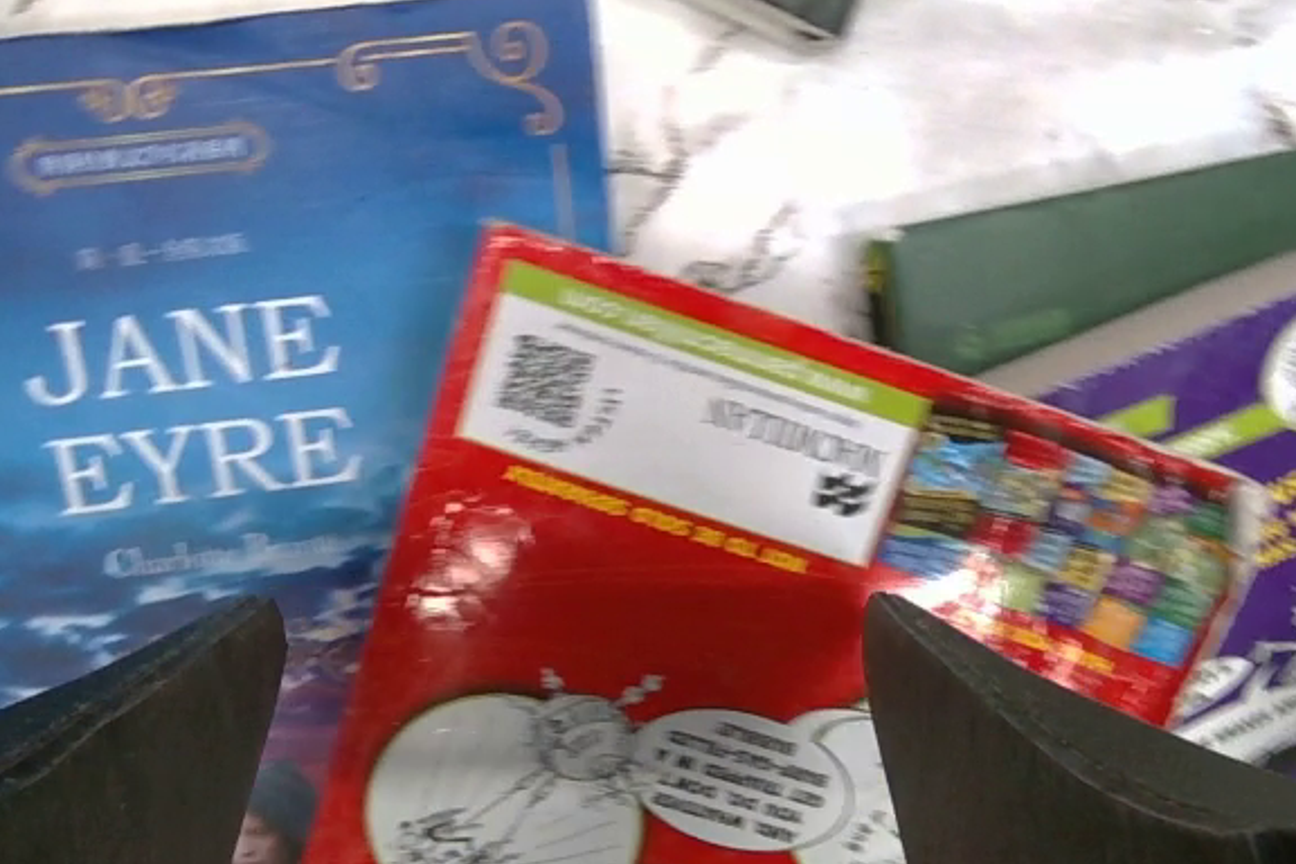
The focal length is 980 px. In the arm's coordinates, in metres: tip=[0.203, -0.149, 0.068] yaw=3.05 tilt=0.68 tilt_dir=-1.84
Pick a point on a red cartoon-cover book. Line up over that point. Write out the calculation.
Red cartoon-cover book: at (604, 853)
Spot straight below the gripper: (566, 607)
Error right in the image ≈ 0.006 m
Error up in the image ≈ -0.045 m
Image right, in the arm's axes = (cos(yaw), sin(yaw)) = (cos(3.05), sin(3.05)) = (-0.996, 0.091)
Image up, in the arm's axes = (-sin(yaw), cos(yaw)) = (-0.091, -0.996)
Move = error right * image right + error up * image up = 0.006 * (-0.996, 0.091) + (-0.045) * (-0.091, -0.996) = (-0.002, 0.045) m
Target = tip + move = (0.203, -0.149) + (-0.002, 0.045) = (0.201, -0.104) m
Distance to move = sqrt((-0.002)^2 + 0.045^2) = 0.045 m
Lined up to begin with (within 0.02 m)? 0.045 >= 0.02, so no
